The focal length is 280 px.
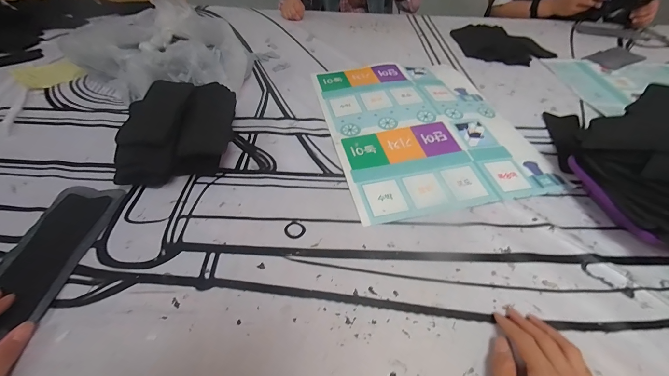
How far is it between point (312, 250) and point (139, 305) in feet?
0.726

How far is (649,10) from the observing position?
94.9cm

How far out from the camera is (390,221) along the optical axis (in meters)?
0.438

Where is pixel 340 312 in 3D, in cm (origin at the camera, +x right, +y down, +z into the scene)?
(0.7, 15.2, 34.7)

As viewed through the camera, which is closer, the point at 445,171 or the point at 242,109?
the point at 445,171

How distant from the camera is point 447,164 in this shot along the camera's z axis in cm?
50.9

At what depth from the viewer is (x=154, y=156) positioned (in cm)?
44.6

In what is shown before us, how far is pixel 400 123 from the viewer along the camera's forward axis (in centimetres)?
57.6

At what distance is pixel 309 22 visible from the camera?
3.344ft

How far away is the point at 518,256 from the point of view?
40.1 cm

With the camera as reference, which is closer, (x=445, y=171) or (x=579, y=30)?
(x=445, y=171)

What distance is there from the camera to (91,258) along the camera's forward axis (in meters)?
0.386

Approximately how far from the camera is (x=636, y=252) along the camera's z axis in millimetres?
407

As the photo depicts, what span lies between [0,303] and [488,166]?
0.710 m

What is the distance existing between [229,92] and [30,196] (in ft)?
1.204

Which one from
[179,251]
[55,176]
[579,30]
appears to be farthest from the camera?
[579,30]

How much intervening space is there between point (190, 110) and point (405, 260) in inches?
16.75

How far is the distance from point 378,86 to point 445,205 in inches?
14.00

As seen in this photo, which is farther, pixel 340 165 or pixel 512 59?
pixel 512 59

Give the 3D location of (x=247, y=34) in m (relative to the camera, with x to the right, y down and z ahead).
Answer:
(-0.284, -0.500, 0.925)

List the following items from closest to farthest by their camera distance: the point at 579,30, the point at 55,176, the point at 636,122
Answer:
the point at 636,122 → the point at 55,176 → the point at 579,30

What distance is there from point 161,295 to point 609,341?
1.781 feet

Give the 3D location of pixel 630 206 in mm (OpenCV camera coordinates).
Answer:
(426, 26, 407)
